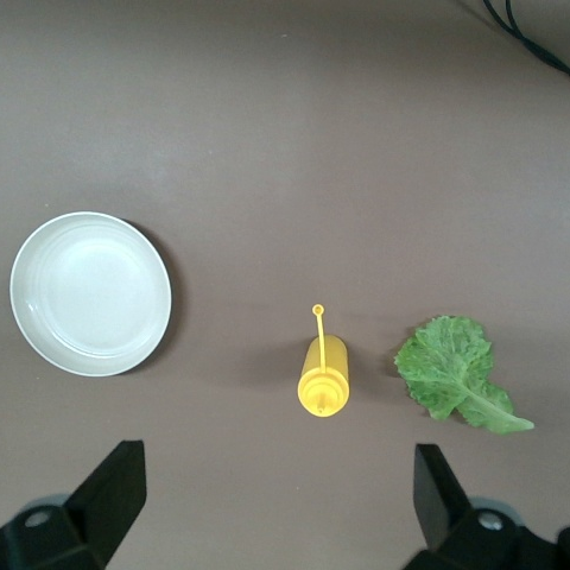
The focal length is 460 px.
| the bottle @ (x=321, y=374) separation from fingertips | 0.26 meters. |
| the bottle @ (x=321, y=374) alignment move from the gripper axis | 0.02 meters right and 0.05 meters down. |
